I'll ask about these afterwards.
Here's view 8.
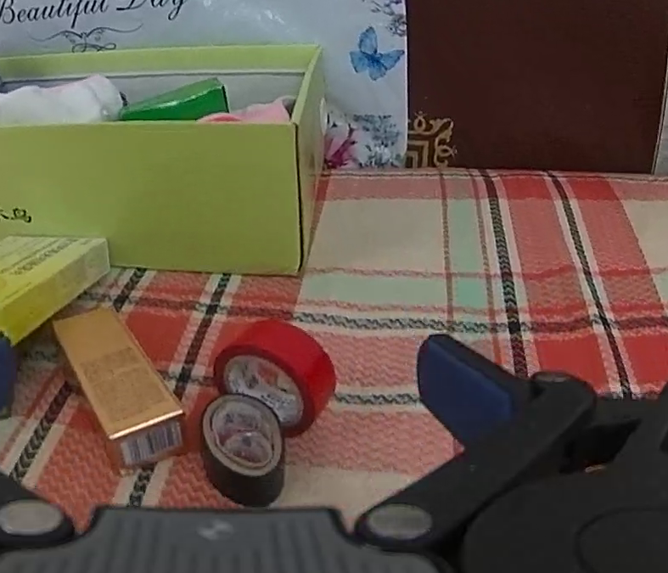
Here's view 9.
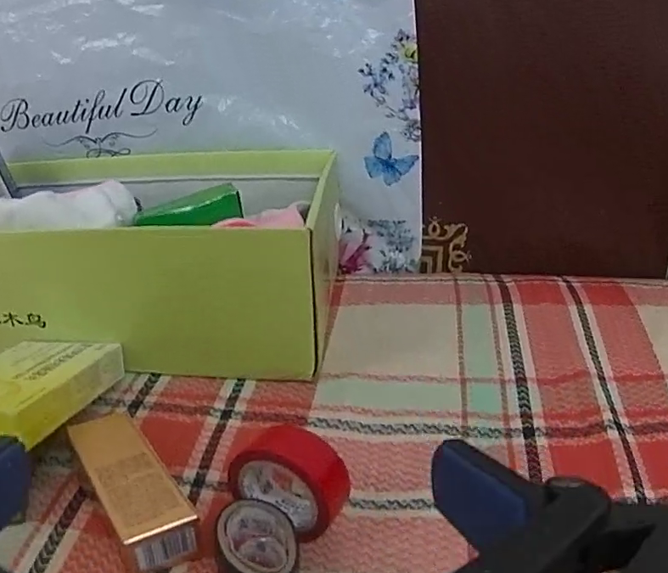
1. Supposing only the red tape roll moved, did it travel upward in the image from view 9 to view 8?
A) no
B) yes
B) yes
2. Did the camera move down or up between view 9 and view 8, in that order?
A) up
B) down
B) down
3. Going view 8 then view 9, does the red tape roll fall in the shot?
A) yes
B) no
A) yes
